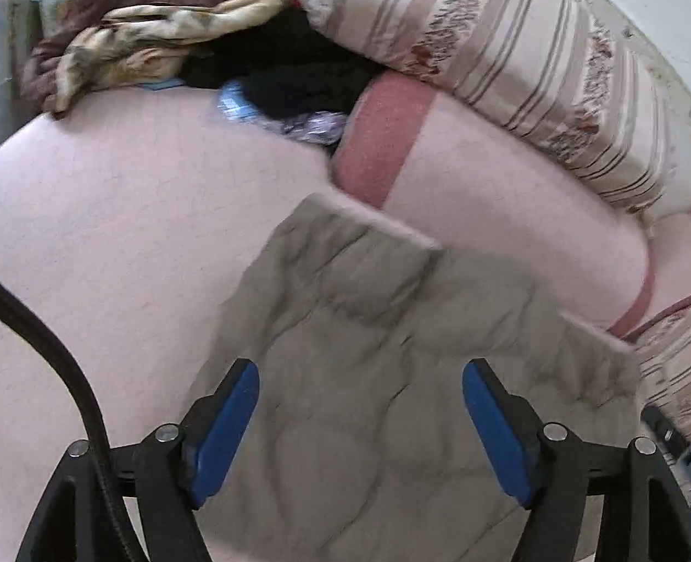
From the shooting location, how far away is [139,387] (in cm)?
24.8

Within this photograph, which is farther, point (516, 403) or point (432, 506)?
point (432, 506)

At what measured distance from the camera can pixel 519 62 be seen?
1.352ft

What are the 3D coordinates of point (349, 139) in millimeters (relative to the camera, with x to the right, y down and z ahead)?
(4, -242, 547)

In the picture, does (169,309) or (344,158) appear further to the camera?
(344,158)

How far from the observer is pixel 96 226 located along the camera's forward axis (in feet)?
1.032

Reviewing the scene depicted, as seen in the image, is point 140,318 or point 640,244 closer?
point 140,318

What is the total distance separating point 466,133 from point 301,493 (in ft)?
1.779

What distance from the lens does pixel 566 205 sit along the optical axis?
20.69 inches

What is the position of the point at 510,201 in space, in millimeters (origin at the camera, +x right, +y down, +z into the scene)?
(280, -136, 520)

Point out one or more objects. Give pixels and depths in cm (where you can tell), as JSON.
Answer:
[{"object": "olive padded jacket", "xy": [391, 401]}, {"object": "pink quilted mattress", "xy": [106, 214], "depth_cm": 32.8}, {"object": "pink bolster", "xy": [501, 203], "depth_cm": 52.2}]

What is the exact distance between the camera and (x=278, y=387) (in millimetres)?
263

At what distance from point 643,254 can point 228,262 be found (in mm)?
868

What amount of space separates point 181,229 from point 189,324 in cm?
12.3

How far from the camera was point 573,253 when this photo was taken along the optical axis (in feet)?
1.799

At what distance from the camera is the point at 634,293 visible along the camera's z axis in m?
0.583

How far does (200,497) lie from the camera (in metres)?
0.063

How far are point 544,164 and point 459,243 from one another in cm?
23.1
